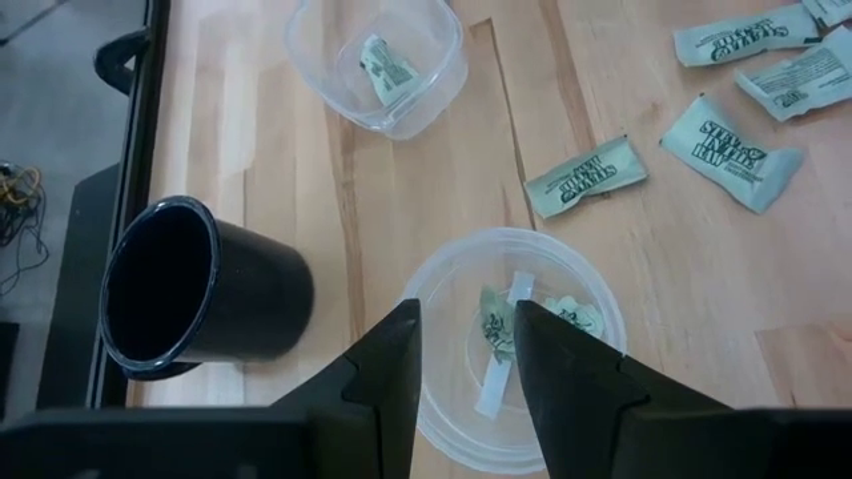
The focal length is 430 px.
> Moving forward 5 cm, would the gripper's fingertips stop short of the green-and-white Stevia packet at (750, 170)? (yes/no)
yes
> Keeping the black cup where it is, which way must the green-and-white Stevia packet at (750, 170) be moved to reach it, right or left?
left
> In which horizontal direction in the image must the stray packet at (607, 168) be moved to line up with the gripper?
left
> Which direction on screen, down or up, brings the black cup to the stray packet at (607, 168)?
up
